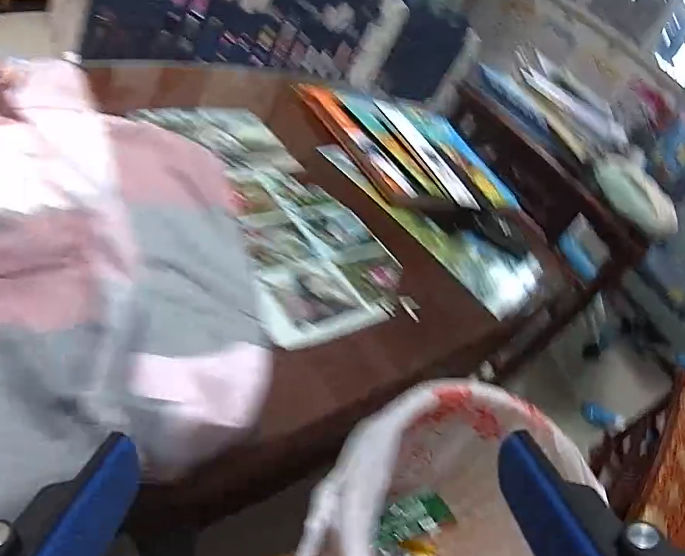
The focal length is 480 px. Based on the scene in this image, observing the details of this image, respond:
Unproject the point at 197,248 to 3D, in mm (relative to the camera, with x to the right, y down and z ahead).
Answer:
(-114, -24, 366)

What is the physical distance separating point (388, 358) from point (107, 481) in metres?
0.313

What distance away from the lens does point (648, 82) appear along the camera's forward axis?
2566mm

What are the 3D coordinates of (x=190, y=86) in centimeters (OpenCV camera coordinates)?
(-19.6, -25.4, 57.2)

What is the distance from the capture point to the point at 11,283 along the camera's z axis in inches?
10.11

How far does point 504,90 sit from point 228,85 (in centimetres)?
57.7

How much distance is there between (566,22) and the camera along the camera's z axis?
2.874 metres

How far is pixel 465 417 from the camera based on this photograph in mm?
390

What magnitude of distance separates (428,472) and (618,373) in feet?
4.891

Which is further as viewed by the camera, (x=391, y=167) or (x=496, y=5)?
(x=496, y=5)

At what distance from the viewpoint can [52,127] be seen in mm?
383

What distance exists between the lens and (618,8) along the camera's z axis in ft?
8.622

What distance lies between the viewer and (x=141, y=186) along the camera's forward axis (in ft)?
1.266

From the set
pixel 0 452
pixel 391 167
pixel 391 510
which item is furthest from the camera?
pixel 391 167

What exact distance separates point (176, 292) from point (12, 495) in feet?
0.611

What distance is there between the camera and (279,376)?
1.063 feet

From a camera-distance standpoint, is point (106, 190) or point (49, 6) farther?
point (49, 6)

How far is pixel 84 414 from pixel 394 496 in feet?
0.944

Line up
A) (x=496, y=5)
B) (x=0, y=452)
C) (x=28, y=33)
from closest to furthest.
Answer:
(x=0, y=452)
(x=28, y=33)
(x=496, y=5)

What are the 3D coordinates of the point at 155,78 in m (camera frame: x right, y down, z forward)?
(-0.238, -0.263, 0.548)

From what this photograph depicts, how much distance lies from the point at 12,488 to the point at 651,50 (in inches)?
147.54

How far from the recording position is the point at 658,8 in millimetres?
2433
